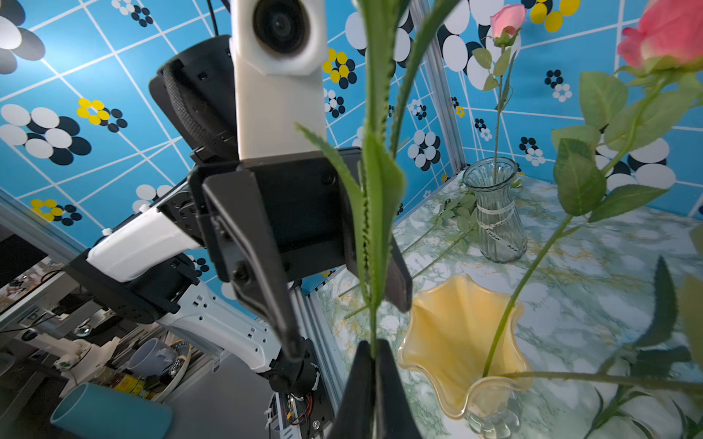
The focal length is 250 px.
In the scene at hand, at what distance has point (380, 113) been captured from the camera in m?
0.068

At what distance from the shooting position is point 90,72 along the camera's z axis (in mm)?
470

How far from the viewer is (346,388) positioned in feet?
0.224

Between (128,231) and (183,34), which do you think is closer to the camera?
(128,231)

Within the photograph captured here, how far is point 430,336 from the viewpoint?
32.7cm

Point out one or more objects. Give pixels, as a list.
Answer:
- yellow ruffled vase (457, 341)
- clear vase (494, 213)

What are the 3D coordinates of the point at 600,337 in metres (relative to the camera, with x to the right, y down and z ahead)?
(0.385, 0.190, 0.402)

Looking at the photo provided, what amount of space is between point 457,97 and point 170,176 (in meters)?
0.819

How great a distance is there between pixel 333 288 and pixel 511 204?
0.505 m

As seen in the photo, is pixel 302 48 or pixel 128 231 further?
pixel 128 231

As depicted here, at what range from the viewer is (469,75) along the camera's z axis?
0.697 metres

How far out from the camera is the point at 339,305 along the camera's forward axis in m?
0.677

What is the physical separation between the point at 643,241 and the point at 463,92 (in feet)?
1.769

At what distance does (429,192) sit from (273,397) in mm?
754

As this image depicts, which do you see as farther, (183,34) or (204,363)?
(204,363)

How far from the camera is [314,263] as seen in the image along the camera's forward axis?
0.156 meters

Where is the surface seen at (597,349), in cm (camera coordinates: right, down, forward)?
(37.2, 20.2, 39.3)

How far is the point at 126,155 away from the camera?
0.532m
